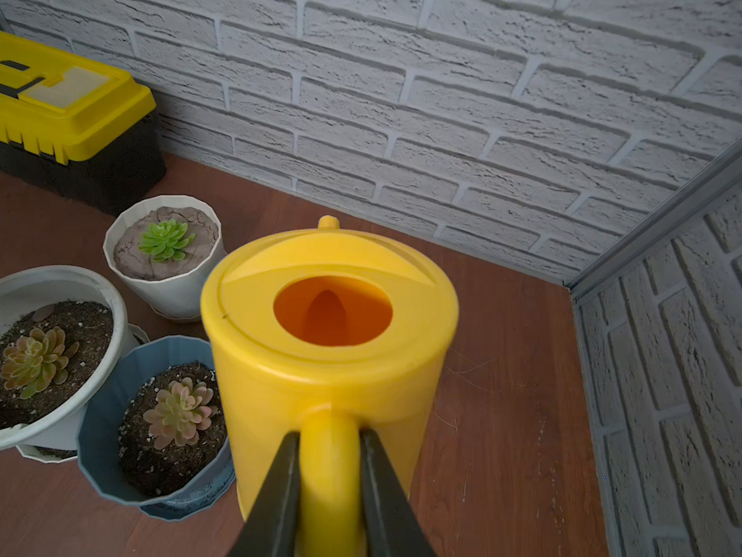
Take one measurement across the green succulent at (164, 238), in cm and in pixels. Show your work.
Physical size ≈ 4.7 cm
Edges: (148, 230), (183, 248)
Size in pixels = √((183 - 148)² + (248 - 230)²) = 39 px
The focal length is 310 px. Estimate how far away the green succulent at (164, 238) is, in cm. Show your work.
Depth = focal length · physical size / size in pixels = 310 · 4.7 / 39 = 37.4 cm
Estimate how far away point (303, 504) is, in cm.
6.3
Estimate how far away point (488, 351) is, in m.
0.50
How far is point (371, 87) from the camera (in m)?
0.48
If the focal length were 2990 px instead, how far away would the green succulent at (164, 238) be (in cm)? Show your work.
Depth = focal length · physical size / size in pixels = 2990 · 4.7 / 39 = 360.3 cm
